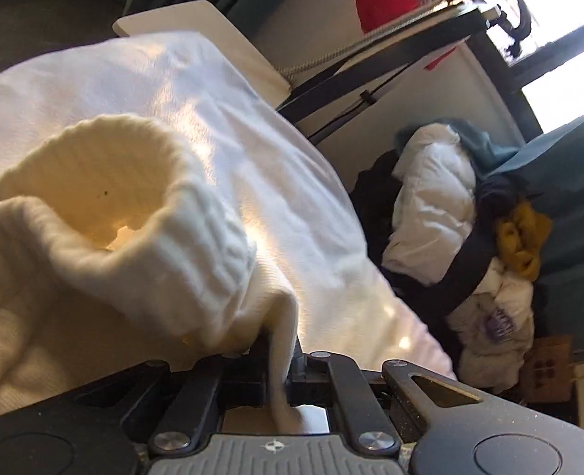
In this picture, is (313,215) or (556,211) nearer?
(313,215)

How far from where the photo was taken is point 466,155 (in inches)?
39.35

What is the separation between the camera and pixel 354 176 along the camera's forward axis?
139.2cm

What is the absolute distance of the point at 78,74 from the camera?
0.620 ft

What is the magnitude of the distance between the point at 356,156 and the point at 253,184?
3.823ft

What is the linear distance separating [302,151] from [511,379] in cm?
117.6

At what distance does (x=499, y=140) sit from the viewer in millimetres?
1151

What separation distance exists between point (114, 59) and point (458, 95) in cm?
124.2

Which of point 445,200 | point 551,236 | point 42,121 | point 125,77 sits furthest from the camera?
point 551,236

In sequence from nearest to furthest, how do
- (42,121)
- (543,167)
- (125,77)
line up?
(42,121)
(125,77)
(543,167)

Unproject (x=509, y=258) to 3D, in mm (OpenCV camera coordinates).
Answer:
(653, 53, 899)

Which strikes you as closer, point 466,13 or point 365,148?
point 466,13

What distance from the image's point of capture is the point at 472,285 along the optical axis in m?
0.87

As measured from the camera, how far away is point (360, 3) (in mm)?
891

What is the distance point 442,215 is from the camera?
83.2 cm

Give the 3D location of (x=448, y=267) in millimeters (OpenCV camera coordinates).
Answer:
(407, 74, 844)

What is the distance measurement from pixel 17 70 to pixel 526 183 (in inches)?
52.46

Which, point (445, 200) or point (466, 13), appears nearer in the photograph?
point (466, 13)

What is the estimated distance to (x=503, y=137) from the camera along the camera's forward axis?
114.1cm

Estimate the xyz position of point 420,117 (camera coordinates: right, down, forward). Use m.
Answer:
(0.481, -0.450, 1.196)

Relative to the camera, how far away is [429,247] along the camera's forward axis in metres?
0.81

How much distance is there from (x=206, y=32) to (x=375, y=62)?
478 millimetres

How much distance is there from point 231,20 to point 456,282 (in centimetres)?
122.3
